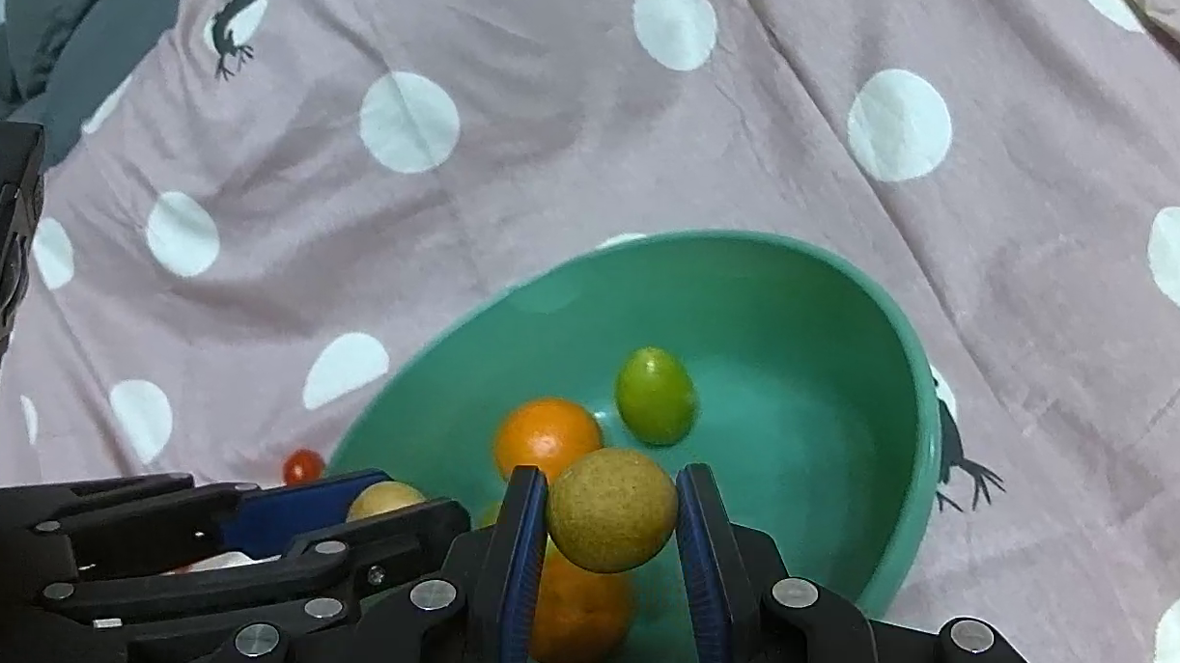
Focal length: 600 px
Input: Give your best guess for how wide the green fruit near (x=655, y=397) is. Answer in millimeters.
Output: To grasp the green fruit near (x=655, y=397), the gripper must open about 32 mm.
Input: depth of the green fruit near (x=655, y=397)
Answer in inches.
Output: From the lens, the green fruit near (x=655, y=397) is about 9 in away.
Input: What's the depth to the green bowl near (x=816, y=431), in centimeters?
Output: Along the camera's viewing axis, the green bowl near (x=816, y=431) is 22 cm out.
